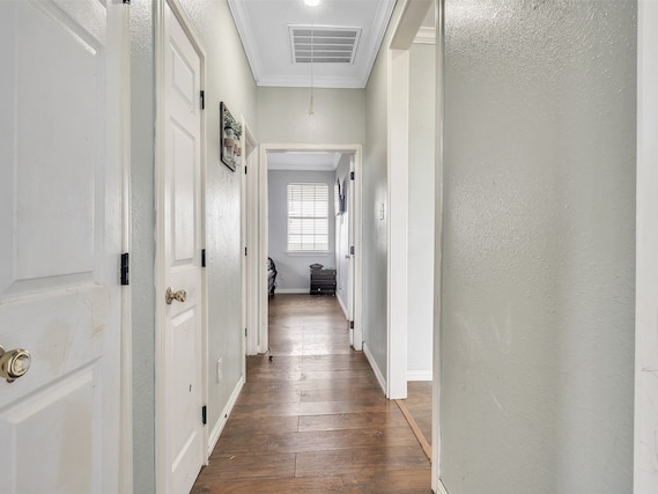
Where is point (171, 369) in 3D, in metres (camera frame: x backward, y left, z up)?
(-1.42, 0.62, -0.48)

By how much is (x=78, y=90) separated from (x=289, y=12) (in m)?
2.15

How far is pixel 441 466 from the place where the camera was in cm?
156

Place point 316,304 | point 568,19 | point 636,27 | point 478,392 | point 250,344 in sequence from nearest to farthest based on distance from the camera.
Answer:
point 636,27 < point 568,19 < point 478,392 < point 250,344 < point 316,304

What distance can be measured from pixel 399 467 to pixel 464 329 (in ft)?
3.07

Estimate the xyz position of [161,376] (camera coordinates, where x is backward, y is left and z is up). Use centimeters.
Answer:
(-131, 61, -47)

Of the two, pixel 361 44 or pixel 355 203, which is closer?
pixel 361 44

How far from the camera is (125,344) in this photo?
1051mm

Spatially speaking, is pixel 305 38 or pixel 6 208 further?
pixel 305 38

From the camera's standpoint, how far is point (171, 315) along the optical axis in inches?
56.1

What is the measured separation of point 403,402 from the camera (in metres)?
2.48

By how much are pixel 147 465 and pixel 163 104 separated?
1.26m

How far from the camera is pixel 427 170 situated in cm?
276

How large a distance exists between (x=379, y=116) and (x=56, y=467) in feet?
9.04

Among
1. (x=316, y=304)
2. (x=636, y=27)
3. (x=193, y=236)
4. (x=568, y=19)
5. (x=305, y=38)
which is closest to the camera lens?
(x=636, y=27)

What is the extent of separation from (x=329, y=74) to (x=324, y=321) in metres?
3.00

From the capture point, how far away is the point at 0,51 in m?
0.64

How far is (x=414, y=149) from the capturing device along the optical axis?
9.02ft

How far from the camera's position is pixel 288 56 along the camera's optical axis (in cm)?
310

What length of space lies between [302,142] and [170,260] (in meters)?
2.36

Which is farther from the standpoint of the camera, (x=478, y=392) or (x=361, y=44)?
(x=361, y=44)

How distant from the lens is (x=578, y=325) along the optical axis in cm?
75

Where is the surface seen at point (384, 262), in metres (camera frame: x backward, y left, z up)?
(-2.67, -0.41, -0.11)
